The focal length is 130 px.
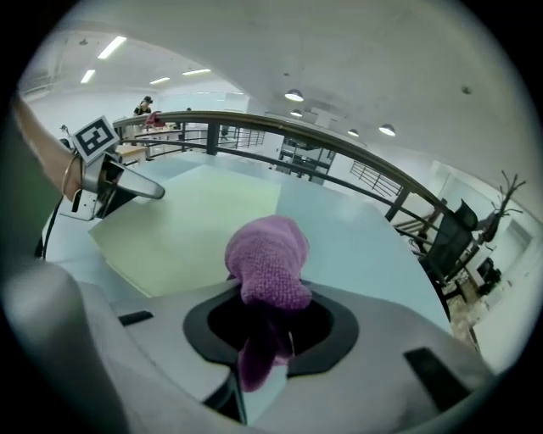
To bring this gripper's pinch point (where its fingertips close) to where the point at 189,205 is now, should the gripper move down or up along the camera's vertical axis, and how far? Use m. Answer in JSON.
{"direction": "up", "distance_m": 0.068}

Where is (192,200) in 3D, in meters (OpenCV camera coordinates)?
(-0.141, -0.025, 0.206)

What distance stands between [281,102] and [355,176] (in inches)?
182.11

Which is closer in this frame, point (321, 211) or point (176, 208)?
point (176, 208)

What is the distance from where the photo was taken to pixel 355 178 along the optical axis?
522.0 centimetres

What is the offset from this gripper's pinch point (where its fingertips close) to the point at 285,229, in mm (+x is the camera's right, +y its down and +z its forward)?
(19, -40, 2)

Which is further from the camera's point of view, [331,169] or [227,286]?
[331,169]

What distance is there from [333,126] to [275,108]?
267.0 cm

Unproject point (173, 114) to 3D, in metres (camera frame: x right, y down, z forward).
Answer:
(-0.692, -0.713, 0.629)

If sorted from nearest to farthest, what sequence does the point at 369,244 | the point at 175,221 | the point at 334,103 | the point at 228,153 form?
the point at 175,221, the point at 369,244, the point at 228,153, the point at 334,103

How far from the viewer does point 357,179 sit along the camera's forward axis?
201.88 inches

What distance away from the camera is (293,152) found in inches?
252.51

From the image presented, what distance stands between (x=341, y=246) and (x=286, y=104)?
20.094ft

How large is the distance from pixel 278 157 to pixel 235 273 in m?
7.16

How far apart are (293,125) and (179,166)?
23.49 inches

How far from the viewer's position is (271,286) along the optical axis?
69 mm

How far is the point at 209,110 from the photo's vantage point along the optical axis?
614mm

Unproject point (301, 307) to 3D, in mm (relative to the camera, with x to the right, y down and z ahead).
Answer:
(18, 55, 65)

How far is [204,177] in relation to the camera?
0.28 metres

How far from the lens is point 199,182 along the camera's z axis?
0.26m

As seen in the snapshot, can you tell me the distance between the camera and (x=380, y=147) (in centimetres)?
406.4

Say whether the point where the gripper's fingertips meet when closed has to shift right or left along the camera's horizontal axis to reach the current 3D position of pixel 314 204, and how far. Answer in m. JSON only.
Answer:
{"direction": "right", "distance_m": 0.158}

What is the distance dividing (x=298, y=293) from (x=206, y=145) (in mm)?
958

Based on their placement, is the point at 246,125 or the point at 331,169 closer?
the point at 246,125

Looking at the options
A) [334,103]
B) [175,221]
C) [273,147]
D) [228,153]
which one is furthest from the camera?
[273,147]

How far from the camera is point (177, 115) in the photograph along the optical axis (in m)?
0.63

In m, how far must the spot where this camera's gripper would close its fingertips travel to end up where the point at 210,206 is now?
0.15
